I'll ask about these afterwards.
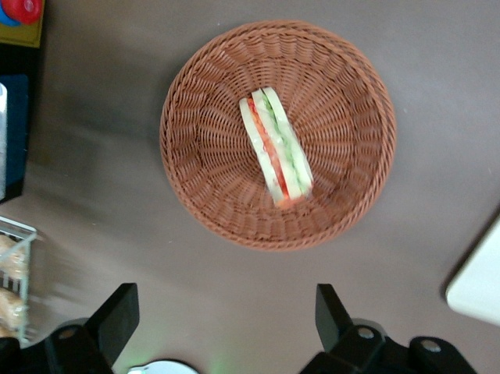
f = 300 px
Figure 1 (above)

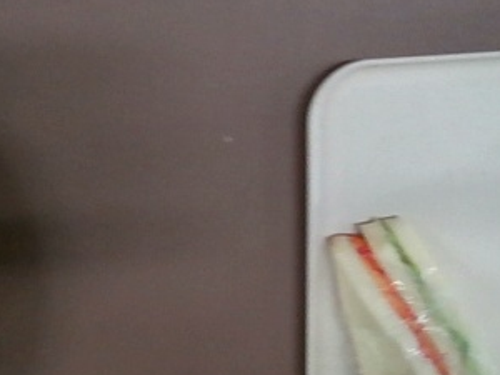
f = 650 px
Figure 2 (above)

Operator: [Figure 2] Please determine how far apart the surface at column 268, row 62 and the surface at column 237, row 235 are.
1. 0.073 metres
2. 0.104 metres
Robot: 2
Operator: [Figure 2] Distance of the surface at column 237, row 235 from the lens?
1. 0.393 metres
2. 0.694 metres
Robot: 1
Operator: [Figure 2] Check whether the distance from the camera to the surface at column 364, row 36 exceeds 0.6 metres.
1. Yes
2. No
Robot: 2
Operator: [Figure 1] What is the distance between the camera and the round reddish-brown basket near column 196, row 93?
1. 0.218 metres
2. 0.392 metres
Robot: 2
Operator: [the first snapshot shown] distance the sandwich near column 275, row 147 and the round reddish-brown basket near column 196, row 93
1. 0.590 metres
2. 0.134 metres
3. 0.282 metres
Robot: 2
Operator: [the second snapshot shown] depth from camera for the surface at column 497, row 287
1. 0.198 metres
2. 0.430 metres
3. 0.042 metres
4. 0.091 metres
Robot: 2
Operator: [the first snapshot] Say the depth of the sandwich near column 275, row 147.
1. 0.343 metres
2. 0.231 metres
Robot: 1
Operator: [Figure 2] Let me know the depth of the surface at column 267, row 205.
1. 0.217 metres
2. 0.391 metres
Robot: 2
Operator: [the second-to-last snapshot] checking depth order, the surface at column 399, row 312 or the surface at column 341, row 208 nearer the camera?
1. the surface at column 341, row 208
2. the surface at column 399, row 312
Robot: 1
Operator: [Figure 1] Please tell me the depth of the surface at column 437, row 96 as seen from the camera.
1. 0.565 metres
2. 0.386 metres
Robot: 2
